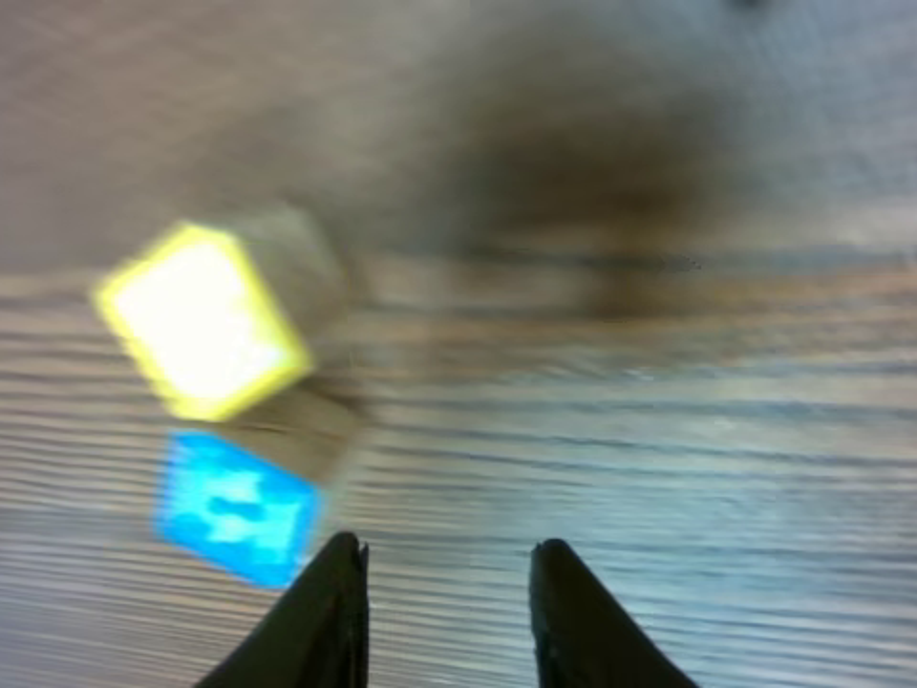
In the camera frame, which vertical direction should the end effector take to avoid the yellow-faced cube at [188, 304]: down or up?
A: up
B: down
B
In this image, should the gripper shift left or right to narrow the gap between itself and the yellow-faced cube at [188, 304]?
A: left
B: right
A
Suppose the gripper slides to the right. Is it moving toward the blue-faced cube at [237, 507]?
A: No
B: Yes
A
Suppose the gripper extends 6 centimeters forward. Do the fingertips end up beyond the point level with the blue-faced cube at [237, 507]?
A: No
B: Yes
B
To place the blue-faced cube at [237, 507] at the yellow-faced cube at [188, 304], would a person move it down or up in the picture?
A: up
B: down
A
